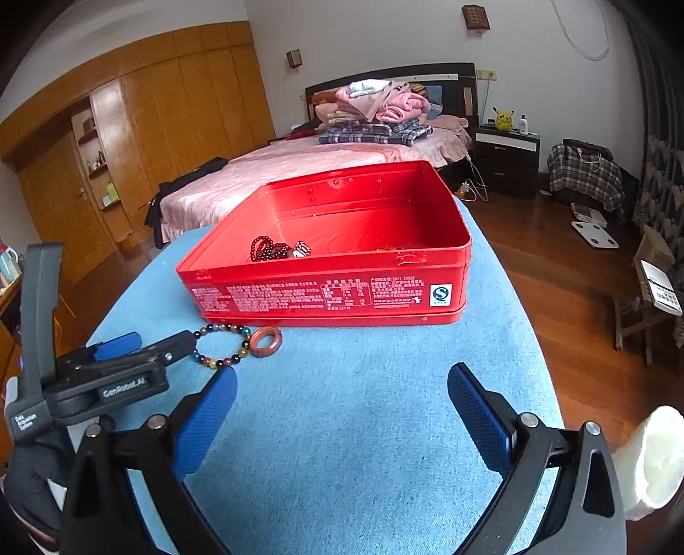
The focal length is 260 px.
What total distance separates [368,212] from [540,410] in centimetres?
32.1

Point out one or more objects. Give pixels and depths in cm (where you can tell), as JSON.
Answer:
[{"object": "tin", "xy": [333, 295], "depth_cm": 18.6}, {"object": "wooden floor", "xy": [569, 273]}, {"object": "box", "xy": [654, 247]}, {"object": "bracelet", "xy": [222, 345]}]

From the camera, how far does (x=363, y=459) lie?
0.126 m

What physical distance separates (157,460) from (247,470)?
10.7cm

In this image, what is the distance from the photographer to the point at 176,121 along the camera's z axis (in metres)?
2.143

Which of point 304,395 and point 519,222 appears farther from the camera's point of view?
point 519,222

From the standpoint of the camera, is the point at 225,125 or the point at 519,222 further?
the point at 225,125

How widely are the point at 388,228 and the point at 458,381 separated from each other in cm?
25.2

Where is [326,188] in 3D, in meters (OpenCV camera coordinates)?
(-0.023, -0.148, 0.359)

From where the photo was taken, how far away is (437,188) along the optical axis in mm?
251

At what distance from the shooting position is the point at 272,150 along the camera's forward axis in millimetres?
1735

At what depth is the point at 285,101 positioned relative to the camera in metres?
2.754

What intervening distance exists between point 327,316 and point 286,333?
4.1cm

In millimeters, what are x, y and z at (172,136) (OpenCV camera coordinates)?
(-1979, -1807, 2200)

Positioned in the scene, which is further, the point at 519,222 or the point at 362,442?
the point at 519,222

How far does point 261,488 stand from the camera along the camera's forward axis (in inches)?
4.63

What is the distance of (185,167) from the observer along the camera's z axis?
8.186 ft

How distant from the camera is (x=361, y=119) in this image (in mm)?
1155
